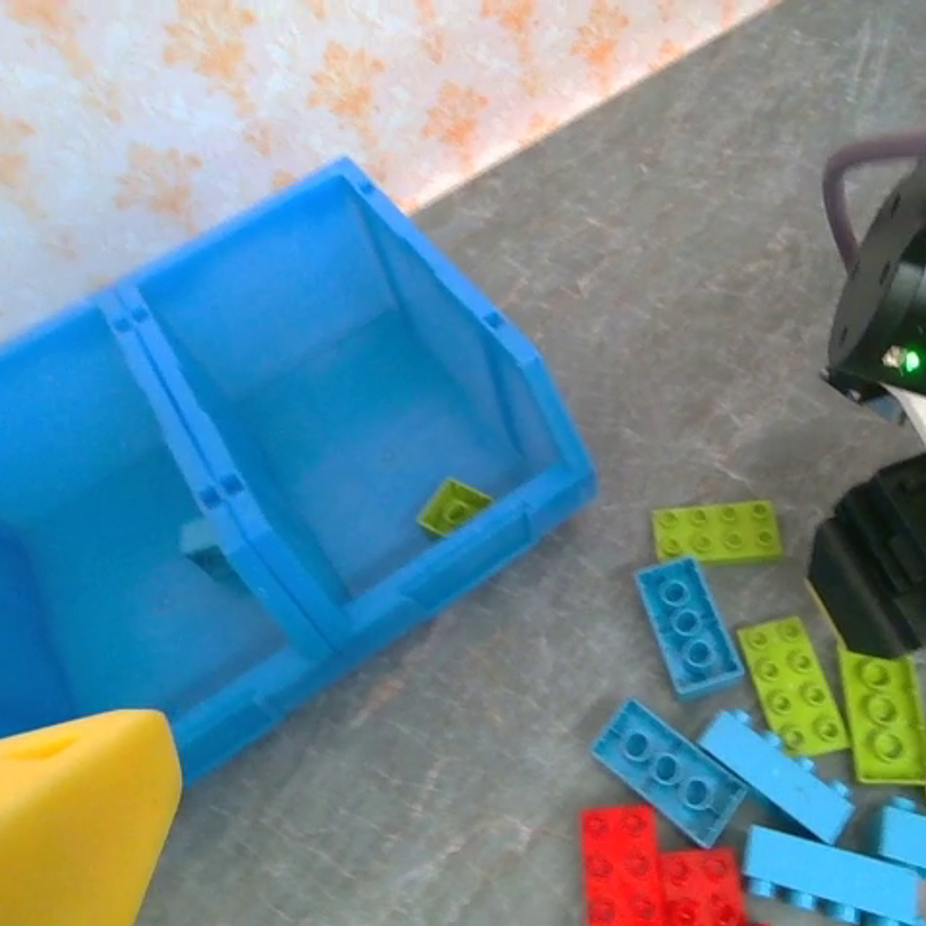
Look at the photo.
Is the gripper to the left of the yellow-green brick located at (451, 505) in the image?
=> no
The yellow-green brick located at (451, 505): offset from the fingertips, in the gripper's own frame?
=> left by 55 mm, then down by 128 mm, then forward by 294 mm
